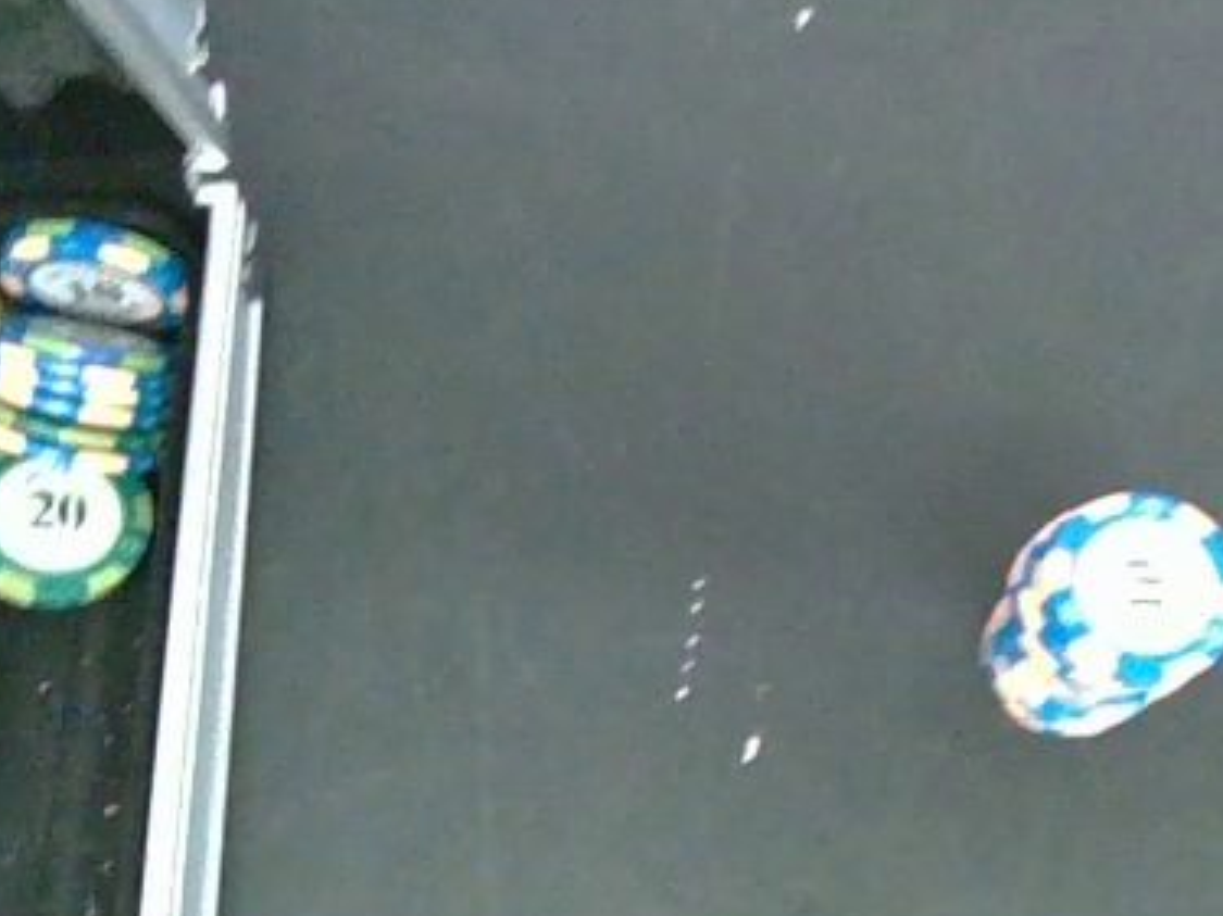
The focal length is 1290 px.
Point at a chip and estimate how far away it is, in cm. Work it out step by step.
Location: (53, 536)
Edge pixels: (45, 609), (56, 460)
Size in the image = sqrt((56 - 45)^2 + (609 - 460)^2) = 149 px
Physical size ≈ 3.3 cm
Distance from the camera = focal length * physical size / size in the image = 1290 * 3.3 / 149 = 28.6 cm
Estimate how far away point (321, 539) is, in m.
0.304
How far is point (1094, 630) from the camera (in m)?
0.252
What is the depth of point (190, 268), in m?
0.292
